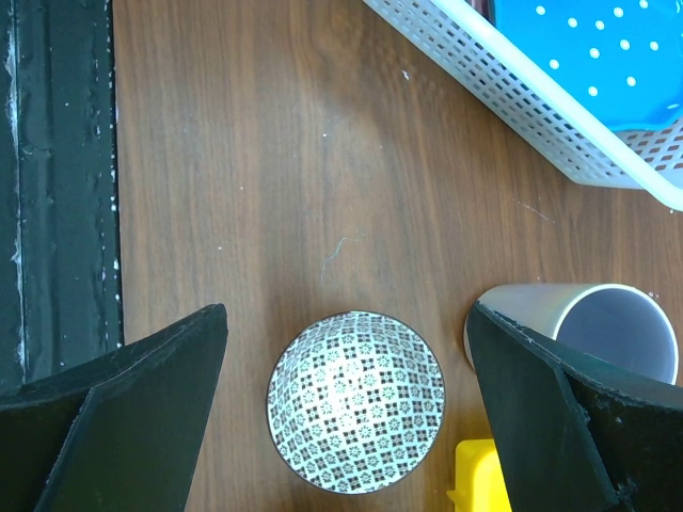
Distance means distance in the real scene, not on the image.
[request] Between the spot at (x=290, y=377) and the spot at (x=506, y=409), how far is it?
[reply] 20.1 cm
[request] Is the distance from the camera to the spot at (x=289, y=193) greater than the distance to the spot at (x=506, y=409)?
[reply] yes
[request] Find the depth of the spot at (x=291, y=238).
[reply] 32.5 cm
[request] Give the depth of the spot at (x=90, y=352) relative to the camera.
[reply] 29.3 cm
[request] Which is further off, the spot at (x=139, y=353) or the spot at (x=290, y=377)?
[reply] the spot at (x=290, y=377)
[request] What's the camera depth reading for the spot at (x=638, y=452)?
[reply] 6.1 cm
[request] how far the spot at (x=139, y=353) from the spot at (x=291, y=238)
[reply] 23.2 cm
